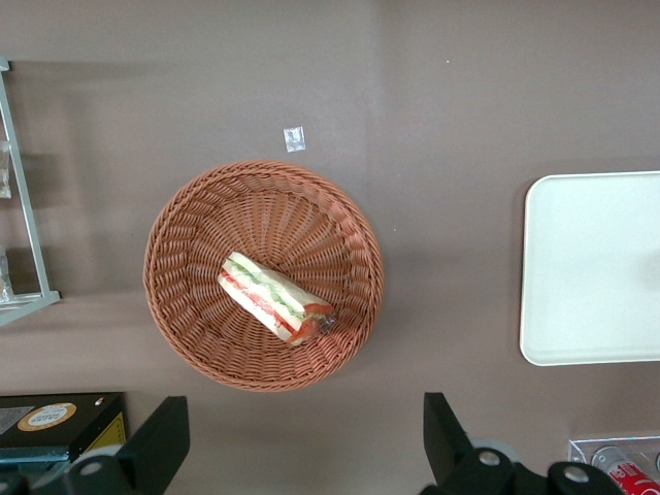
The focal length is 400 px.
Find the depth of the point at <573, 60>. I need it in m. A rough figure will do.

approximately 0.50m

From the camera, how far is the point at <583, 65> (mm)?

approximately 503mm

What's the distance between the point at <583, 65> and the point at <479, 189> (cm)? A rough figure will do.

approximately 20cm

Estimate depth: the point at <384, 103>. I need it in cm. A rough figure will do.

approximately 51cm

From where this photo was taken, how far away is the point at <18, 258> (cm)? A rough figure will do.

approximately 54cm

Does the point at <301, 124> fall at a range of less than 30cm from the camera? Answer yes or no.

no

